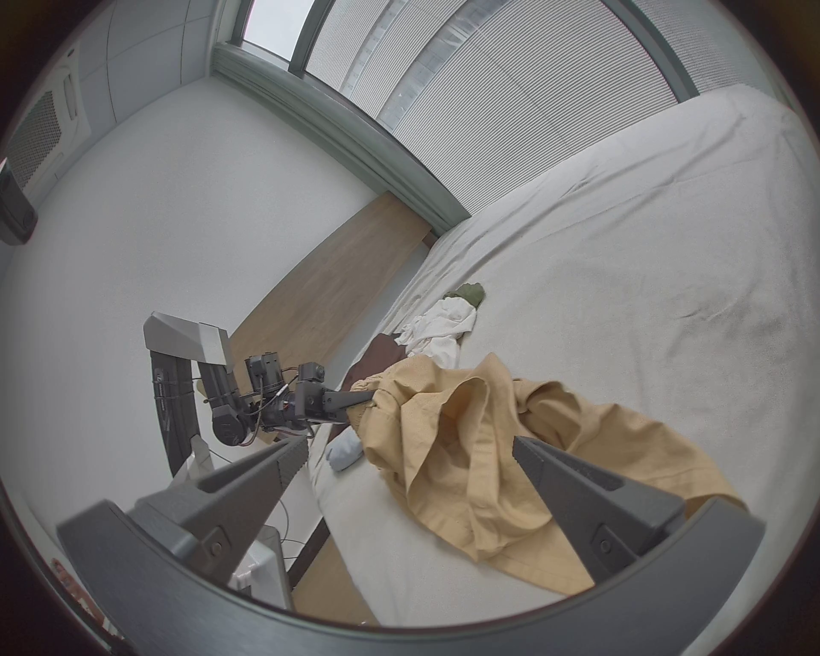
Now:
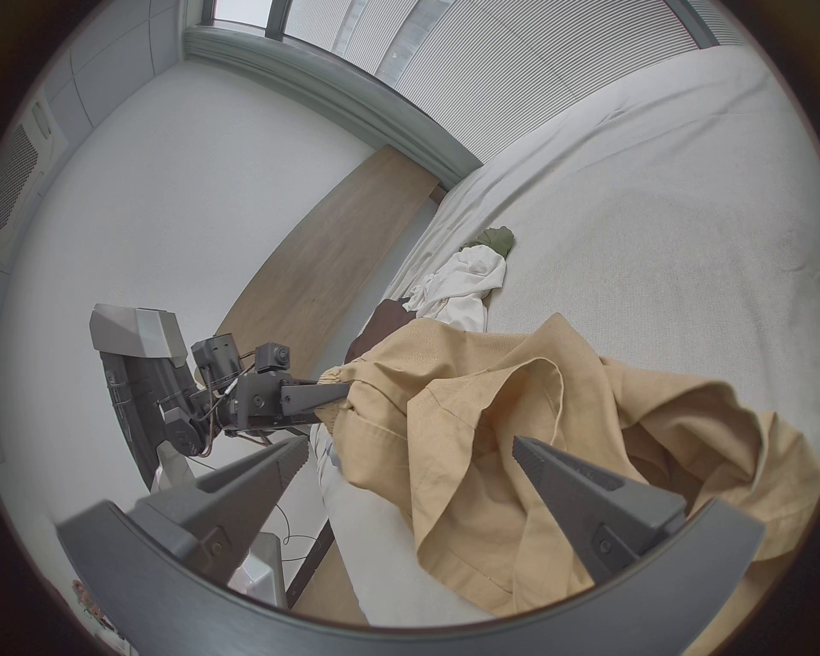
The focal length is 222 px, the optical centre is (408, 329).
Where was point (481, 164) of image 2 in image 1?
[469, 215]
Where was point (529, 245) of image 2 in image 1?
[494, 299]
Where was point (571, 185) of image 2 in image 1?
[531, 252]
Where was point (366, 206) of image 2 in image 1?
[366, 246]
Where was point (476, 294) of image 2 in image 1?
[452, 335]
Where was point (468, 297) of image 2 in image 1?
[446, 337]
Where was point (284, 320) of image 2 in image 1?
[286, 344]
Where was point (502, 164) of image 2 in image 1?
[485, 221]
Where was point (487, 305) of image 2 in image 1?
[460, 344]
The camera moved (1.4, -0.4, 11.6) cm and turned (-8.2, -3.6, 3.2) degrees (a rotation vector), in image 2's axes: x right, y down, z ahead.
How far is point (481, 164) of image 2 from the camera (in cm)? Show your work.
Same point in image 1: (469, 215)
Lens distortion: too large to triangulate
Depth by eye ≈ 96.0 cm
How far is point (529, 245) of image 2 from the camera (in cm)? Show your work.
Same point in image 1: (494, 299)
Lens distortion: too large to triangulate
Depth by eye ≈ 31.6 cm
